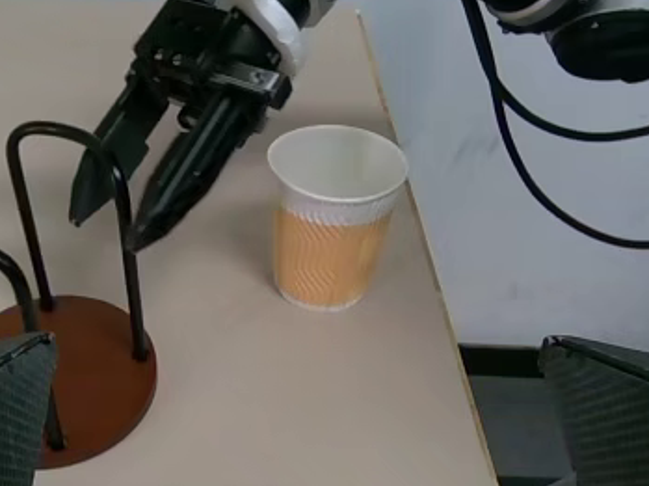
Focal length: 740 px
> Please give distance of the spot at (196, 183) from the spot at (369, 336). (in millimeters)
143 mm.
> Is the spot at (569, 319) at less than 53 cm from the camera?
No.
